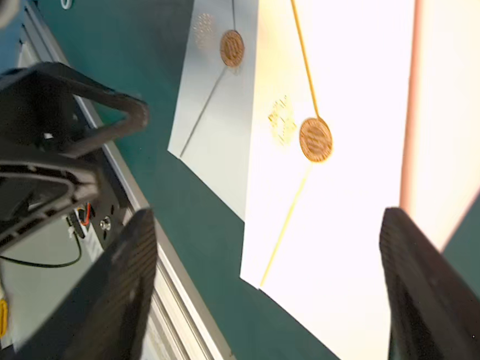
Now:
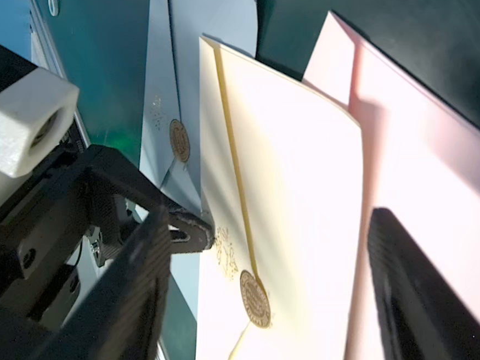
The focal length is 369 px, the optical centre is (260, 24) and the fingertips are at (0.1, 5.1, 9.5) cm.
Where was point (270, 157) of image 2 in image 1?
[332, 6]
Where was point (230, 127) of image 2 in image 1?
[293, 1]
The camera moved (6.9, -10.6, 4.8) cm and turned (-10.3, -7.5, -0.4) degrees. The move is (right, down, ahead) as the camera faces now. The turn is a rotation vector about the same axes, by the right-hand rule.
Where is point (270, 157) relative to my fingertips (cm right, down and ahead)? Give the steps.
Same point in image 1: (332, 6)
Lens distortion: small
With the camera's turn undone = (332, 6) rotated by (10.3, 7.5, 0.4) degrees = (387, -63)
Shift in y = -63 - 157 = -220 px
Pixels from centre = -63 - 24 = -87 px
Depth = (focal length × move down - pixels from centre × move ahead) / shift = (369 × (-10.6) - (-87) × 4.8) / (-220) = (-3911.4 - (-417.6)) / (-220) = -3493.8 / (-220) = 15.9 cm
Right of the camera ≈ 0.4 cm
Down from the camera ≈ 5.3 cm
From the fingertips = (right, down, depth) - fingertips = (0.4, 5.3, 15.9) - (0.1, 5.1, 9.5) = (0.3, 0.2, 6.4) cm
Is that point where the fingertips would close? no
